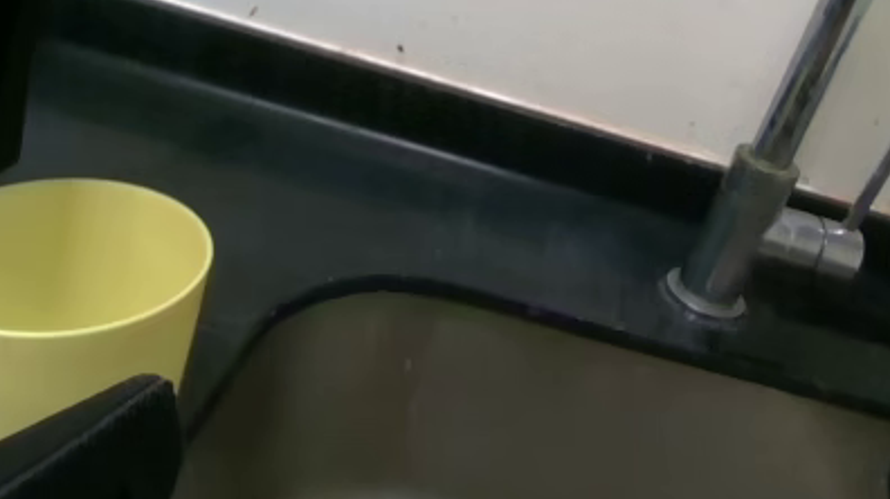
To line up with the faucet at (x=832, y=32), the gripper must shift right.
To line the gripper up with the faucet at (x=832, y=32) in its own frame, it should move 5.8 inches to the right and 1.5 inches down.
